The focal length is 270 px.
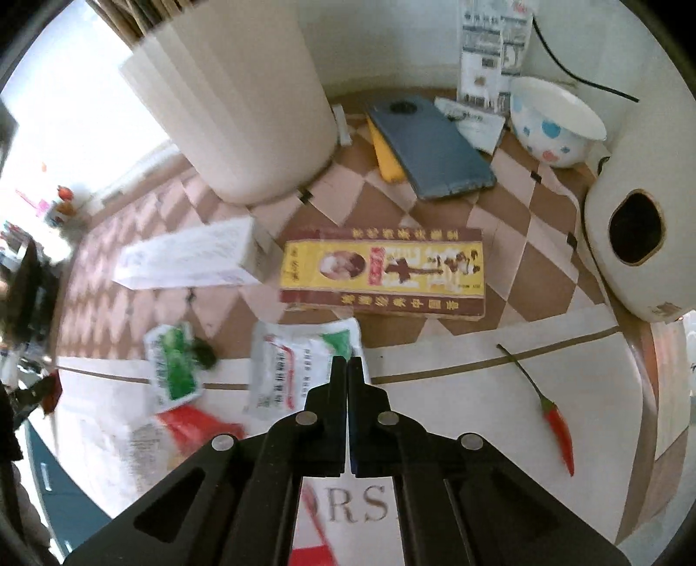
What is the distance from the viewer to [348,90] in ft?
0.924

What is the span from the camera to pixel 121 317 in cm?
24.5

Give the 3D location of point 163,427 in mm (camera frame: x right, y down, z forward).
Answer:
(-171, 124, 182)

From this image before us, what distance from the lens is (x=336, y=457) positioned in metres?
0.067

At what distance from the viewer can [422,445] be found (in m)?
0.067

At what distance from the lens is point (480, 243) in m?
0.165

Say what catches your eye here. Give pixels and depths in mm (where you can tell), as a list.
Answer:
- spotted bowl (552, 121)
- white carton (192, 257): 208 mm
- tall paper roll (243, 109): 156 mm
- white appliance (631, 235)
- white sachet (300, 365): 181 mm
- green sachet (174, 369): 202 mm

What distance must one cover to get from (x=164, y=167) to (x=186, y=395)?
36.0cm

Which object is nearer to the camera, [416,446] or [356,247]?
[416,446]

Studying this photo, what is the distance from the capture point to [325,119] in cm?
21.4

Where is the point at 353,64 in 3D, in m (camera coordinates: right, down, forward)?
(0.006, -0.282, 0.242)

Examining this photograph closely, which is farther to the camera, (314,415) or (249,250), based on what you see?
(249,250)

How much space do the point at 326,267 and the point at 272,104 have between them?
0.137 m

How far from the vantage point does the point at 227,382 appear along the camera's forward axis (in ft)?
0.620

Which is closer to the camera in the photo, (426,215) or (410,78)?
(426,215)

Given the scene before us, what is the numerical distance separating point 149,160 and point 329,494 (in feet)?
1.689

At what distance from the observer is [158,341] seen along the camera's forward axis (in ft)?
0.711

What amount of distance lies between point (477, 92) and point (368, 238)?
0.758 ft
